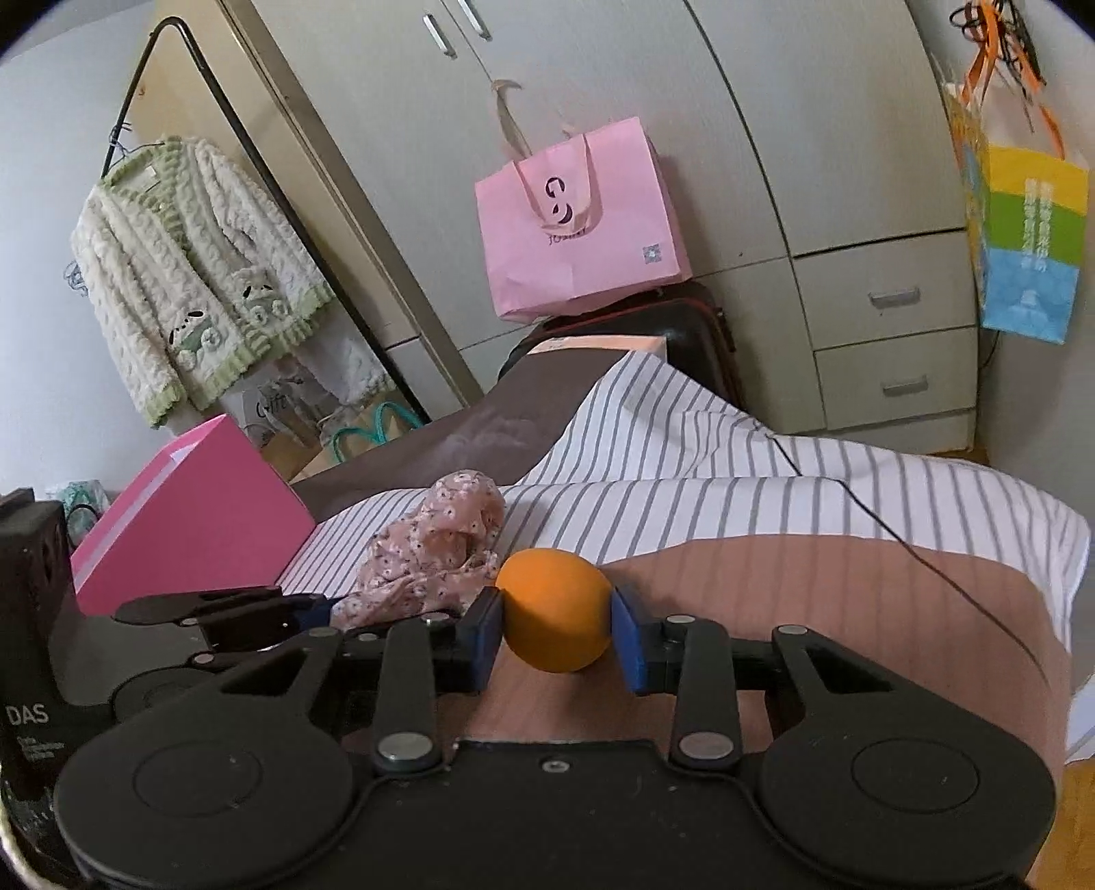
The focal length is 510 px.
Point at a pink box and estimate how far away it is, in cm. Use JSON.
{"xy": [207, 517], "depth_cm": 28.0}
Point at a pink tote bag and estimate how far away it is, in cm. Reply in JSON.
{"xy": [580, 230], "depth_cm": 69.2}
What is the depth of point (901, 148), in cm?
53.1
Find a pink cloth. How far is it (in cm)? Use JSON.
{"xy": [431, 561], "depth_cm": 19.6}
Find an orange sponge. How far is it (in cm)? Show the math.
Location: (556, 594)
Endpoints: (550, 671), (554, 550)
Size in the image = √((554 − 550)² + (671 − 550)²) = 121 px
Physical size ≈ 3.6 cm
Distance = focal length × physical size ÷ size in the image = 510 × 3.6 ÷ 121 = 15.2 cm
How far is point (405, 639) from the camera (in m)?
0.090
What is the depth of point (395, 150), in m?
0.780
